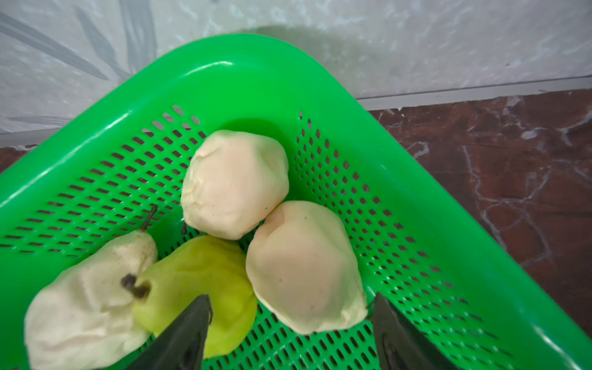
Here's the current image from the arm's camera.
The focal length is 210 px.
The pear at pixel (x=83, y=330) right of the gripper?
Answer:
No
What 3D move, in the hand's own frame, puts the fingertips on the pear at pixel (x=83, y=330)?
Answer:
Left: 11.9 cm, down: 3.4 cm and forward: 0.8 cm
